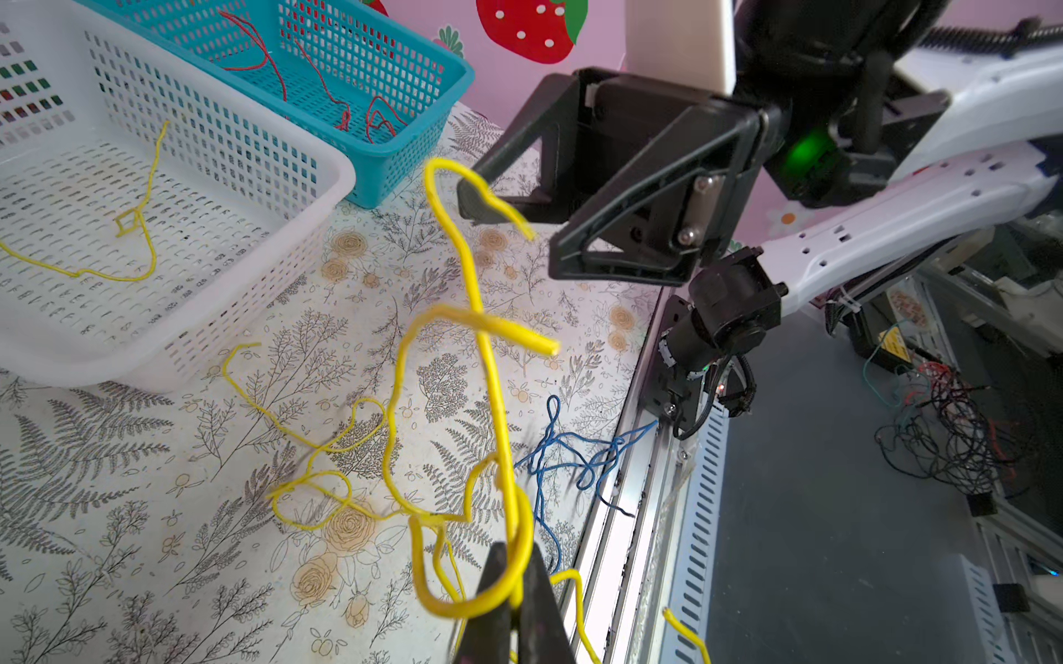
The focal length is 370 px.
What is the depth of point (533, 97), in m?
0.172
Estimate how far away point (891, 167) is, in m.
0.225
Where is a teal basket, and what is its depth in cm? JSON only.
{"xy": [374, 58], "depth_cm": 53.6}
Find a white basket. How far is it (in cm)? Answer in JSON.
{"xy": [252, 181], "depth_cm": 38.8}
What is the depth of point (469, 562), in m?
0.312
